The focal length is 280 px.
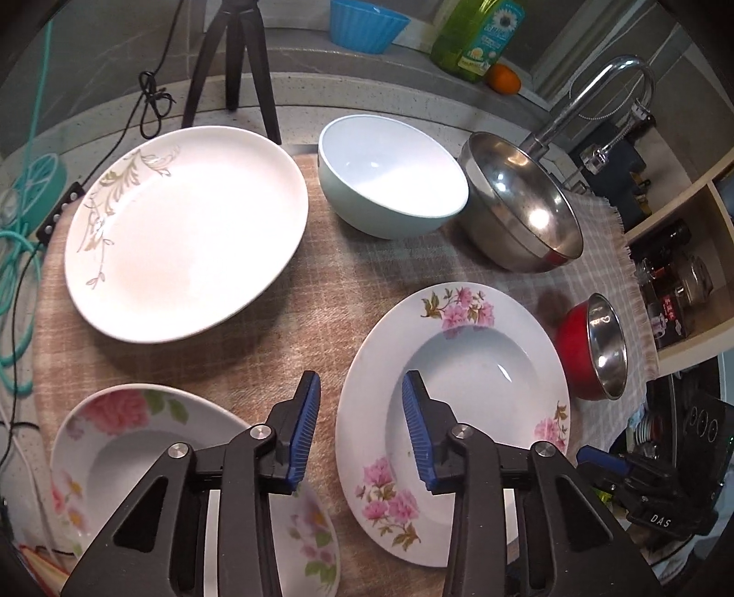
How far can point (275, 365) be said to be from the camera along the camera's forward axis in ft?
0.52

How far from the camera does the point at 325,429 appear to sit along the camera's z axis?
154 millimetres

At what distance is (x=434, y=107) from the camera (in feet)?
1.17

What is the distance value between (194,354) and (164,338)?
0.112 feet

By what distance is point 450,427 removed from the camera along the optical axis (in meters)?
0.08

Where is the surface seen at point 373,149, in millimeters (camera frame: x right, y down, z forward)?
(9, -123, 199)

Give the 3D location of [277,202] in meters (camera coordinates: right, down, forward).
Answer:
(-0.058, -0.071, 0.180)

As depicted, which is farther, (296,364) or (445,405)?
(296,364)

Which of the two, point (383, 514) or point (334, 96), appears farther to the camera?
point (334, 96)

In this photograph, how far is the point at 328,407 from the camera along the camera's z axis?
0.16m

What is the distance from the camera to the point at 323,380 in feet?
0.53

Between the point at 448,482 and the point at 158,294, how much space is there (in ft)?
0.60

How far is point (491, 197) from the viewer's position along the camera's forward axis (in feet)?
0.58

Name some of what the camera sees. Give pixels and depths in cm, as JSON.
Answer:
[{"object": "large steel bowl", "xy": [523, 202], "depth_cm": 24.4}, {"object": "red-sided steel bowl", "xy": [596, 344], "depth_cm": 23.9}, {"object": "large white plate", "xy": [183, 229], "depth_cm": 16.8}, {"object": "pale blue bowl", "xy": [390, 179], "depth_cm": 20.7}, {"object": "checked cloth", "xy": [284, 321], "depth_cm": 16.9}]

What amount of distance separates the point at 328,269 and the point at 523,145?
0.34 meters

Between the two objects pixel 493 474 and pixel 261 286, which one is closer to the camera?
pixel 493 474

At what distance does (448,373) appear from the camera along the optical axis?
0.621 feet

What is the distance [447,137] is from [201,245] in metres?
0.39
